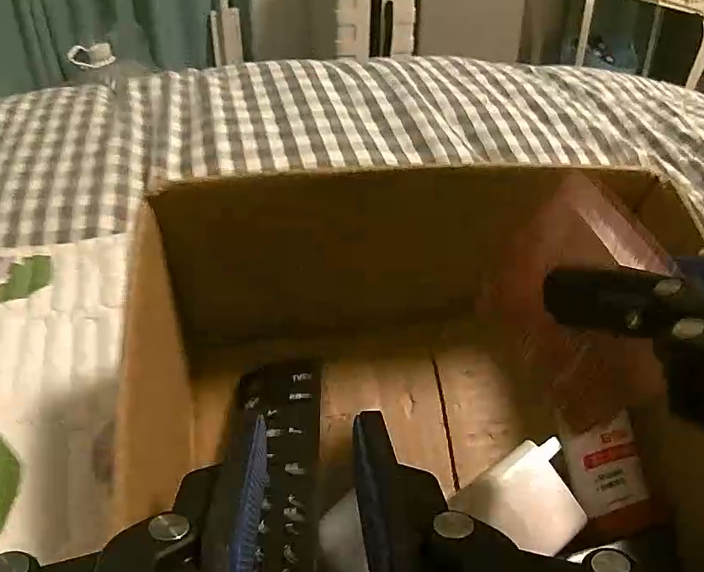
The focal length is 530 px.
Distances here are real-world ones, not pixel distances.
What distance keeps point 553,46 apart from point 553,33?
0.176 feet

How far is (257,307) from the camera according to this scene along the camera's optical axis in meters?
0.228

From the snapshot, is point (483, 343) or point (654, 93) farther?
point (654, 93)

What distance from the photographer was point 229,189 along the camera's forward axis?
0.169 metres

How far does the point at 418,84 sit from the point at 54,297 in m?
0.325

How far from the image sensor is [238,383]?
0.232m

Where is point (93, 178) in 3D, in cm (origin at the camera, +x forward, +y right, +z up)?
(31.7, -17.2, 7.4)

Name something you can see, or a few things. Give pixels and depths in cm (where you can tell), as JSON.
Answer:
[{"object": "cardboard box", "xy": [164, 393]}, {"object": "red label", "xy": [602, 458], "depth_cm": 20.5}, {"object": "black remote control", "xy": [283, 479], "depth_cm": 18.1}]

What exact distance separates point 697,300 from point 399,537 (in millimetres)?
83

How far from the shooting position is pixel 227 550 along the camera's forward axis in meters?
0.070

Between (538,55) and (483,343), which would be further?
(538,55)

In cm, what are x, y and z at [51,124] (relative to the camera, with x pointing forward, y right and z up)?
(35.2, -23.5, 13.0)

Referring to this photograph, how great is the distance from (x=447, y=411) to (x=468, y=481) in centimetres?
3.5

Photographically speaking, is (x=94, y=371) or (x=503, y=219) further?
(x=94, y=371)

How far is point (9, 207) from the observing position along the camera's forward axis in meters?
0.286

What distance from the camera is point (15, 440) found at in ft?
0.624

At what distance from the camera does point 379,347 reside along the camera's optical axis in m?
0.256

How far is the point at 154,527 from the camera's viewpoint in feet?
0.241
